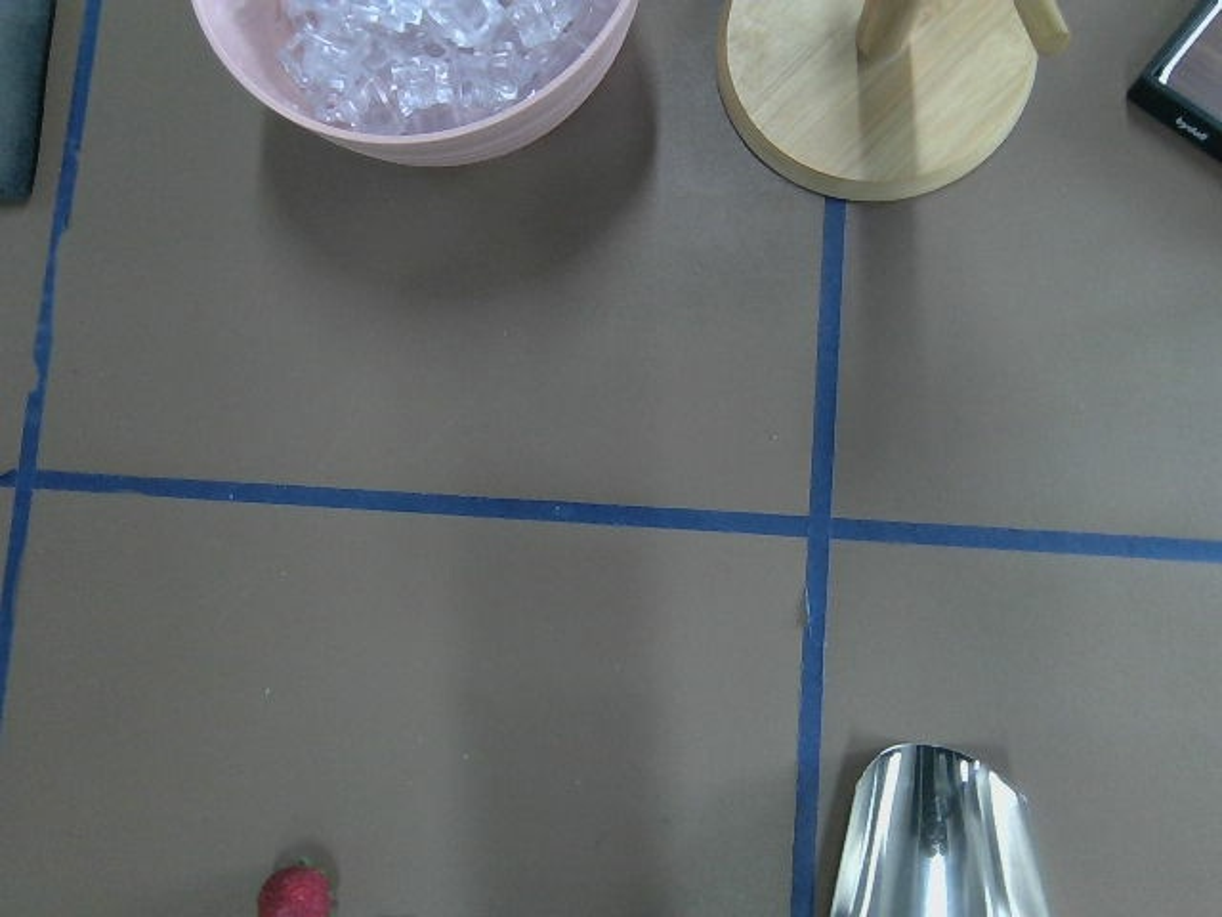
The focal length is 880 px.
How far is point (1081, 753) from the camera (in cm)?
38.9
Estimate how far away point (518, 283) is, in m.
0.436
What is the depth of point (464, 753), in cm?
41.6
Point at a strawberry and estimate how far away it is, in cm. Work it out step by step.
Position in the image: (294, 889)
Endpoints: (260, 890), (329, 890)
Span in pixels = 329 - 260 = 69 px
True span ≈ 3.0 cm
Distance from the camera = focal length · true span / span in pixels = 880 · 3.0 / 69 = 38.3 cm
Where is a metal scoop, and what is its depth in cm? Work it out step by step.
Position in the image: (940, 841)
Endpoints: (848, 831), (1028, 831)
Span in pixels = 1028 - 848 = 180 px
True span ≈ 7.6 cm
Distance from the camera = focal length · true span / span in pixels = 880 · 7.6 / 180 = 37.2 cm
